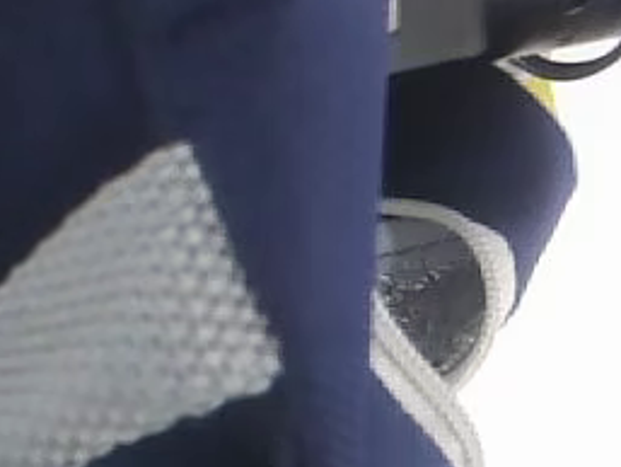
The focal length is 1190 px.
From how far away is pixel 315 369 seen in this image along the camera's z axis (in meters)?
0.102

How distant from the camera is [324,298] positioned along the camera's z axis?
102 millimetres

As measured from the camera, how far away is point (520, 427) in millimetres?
415

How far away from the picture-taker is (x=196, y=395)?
0.104m

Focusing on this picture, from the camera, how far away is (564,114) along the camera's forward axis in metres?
0.447

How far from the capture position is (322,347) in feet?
0.335

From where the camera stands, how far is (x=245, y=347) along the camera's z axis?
0.102 metres

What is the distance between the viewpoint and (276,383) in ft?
0.337
